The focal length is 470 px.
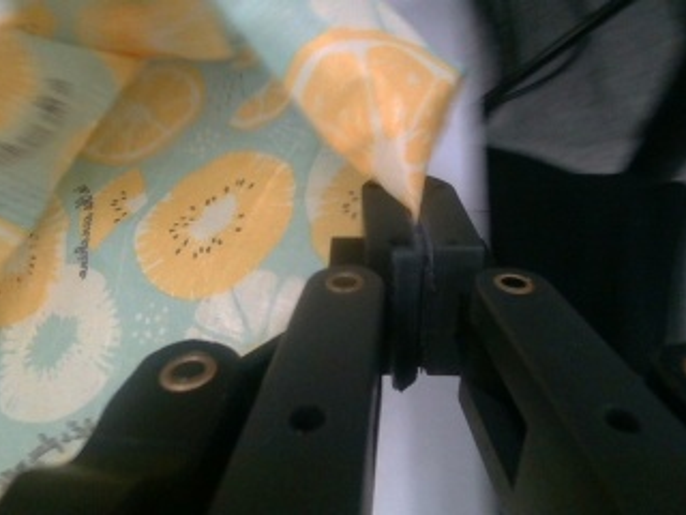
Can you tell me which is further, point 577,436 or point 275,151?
point 275,151

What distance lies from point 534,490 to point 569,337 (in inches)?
0.83

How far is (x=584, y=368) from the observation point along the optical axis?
59 mm

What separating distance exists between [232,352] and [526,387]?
0.041m

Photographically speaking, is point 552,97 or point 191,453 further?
point 552,97

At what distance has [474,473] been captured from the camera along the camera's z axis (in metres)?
0.137

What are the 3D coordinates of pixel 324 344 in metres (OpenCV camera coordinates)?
(-0.002, 0.012, 0.066)

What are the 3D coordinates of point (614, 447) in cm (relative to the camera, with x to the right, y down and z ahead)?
(2.9, 2.0, 4.8)

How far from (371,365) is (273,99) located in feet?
0.475

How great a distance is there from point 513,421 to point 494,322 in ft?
0.061

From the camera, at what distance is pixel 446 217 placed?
0.098m

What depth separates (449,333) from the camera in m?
0.091

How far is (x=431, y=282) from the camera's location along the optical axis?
3.46 inches

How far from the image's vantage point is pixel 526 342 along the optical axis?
6.4 cm

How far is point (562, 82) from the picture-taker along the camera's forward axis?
38.47 inches

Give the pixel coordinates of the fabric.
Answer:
(389,119)

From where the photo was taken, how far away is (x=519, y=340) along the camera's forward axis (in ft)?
0.213

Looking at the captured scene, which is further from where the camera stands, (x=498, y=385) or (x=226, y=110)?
(x=226, y=110)
